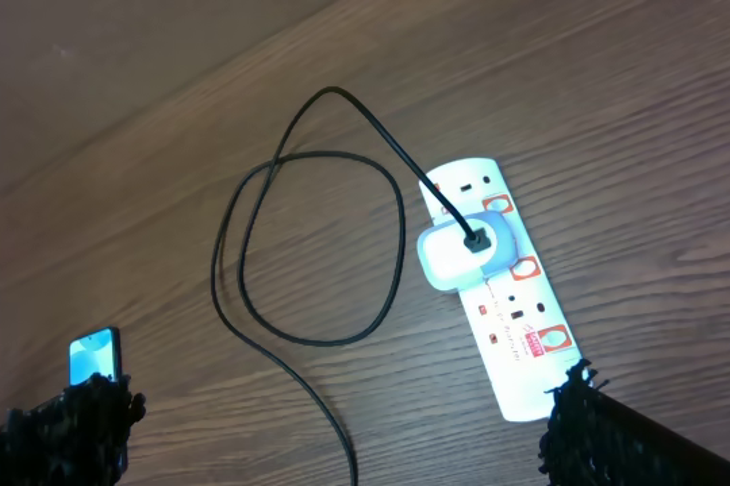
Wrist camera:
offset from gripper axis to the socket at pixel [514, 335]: Right by 4.9 inches, then down by 4.9 inches.
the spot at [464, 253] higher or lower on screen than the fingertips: Higher.
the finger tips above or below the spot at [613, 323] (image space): Below.
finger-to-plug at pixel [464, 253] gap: 9.4 inches.
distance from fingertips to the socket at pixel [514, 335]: 10.2 inches.
